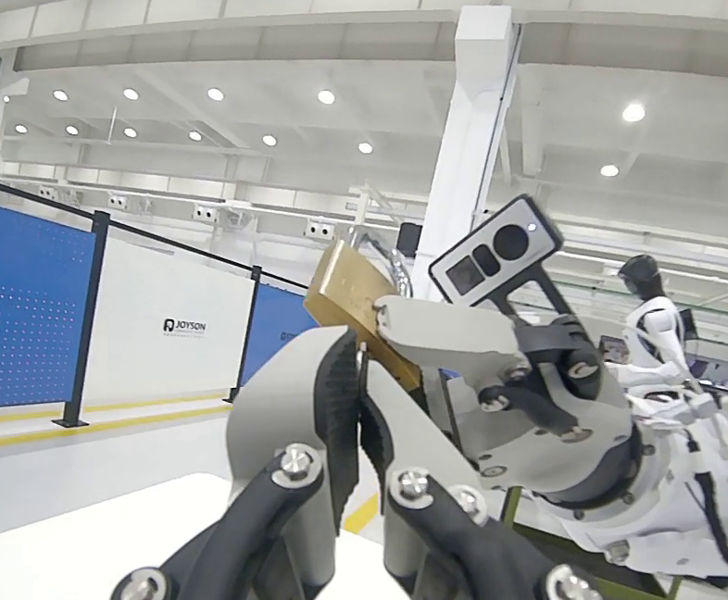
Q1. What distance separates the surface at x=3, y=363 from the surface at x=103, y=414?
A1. 660 millimetres.

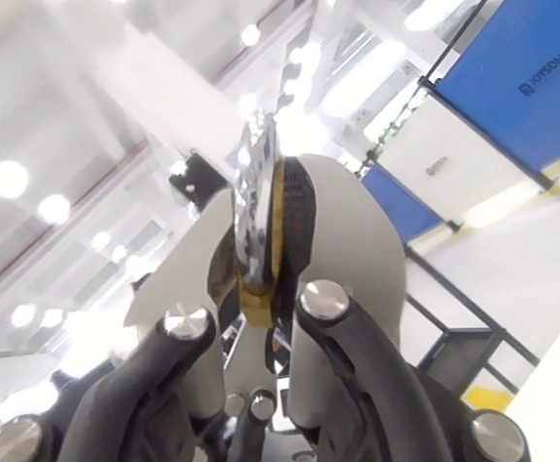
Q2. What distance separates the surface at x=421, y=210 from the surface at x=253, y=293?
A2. 4618 millimetres.

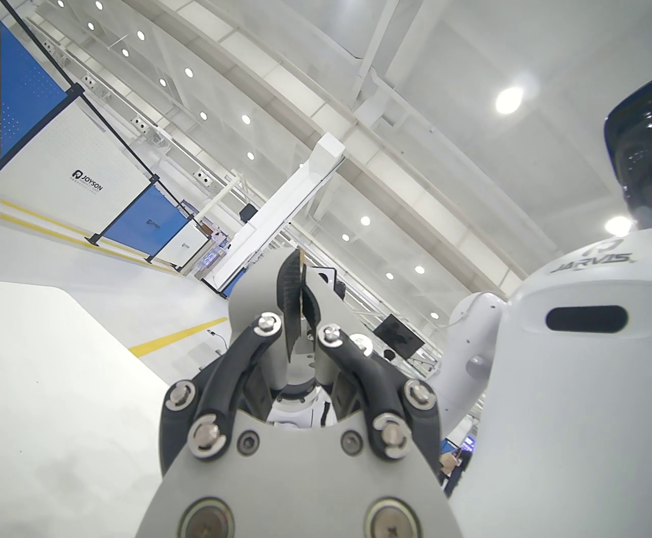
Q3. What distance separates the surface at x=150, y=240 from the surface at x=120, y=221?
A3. 823 millimetres.

